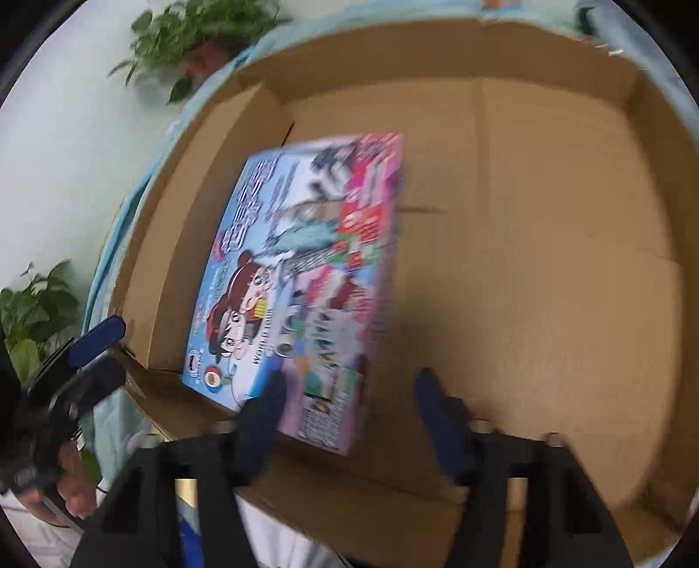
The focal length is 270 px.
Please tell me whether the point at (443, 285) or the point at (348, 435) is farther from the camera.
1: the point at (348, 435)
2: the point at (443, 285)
2

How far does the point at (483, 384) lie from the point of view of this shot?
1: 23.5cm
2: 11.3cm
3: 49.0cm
2

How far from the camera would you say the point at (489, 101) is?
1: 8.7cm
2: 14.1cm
2

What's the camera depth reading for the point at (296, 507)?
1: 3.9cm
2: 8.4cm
2

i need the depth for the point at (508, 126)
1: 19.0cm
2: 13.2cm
2

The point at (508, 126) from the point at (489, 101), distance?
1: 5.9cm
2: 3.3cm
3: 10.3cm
2

